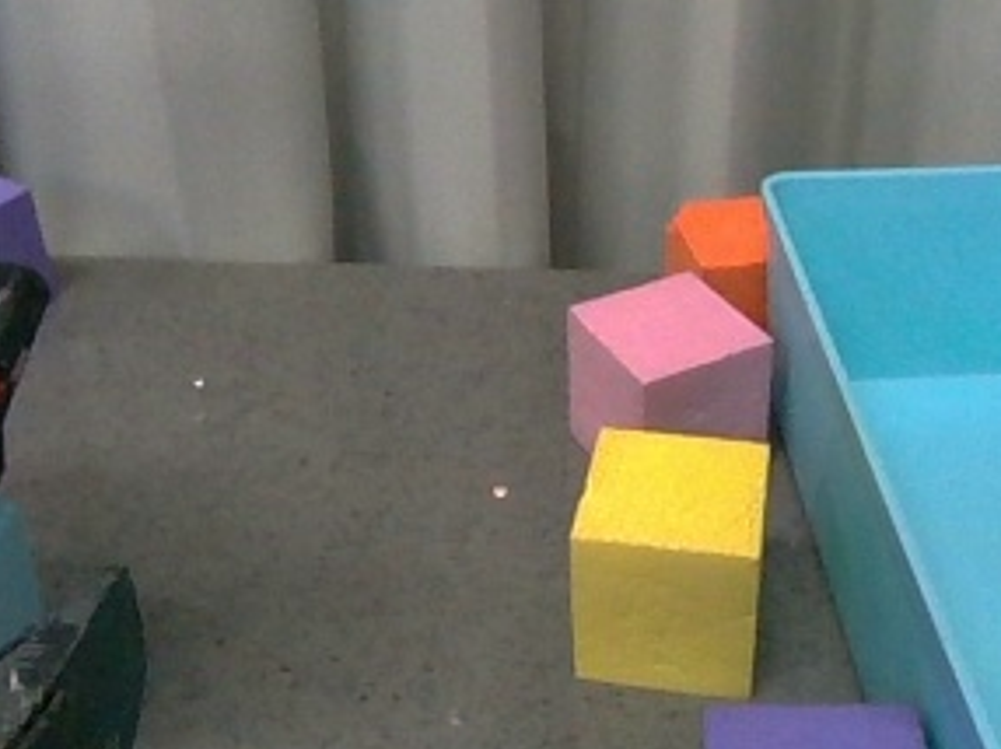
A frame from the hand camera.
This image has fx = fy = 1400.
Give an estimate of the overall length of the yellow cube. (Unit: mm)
~82 millimetres.
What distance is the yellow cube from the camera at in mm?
~426 millimetres.
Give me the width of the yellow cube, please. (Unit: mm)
~58 millimetres.
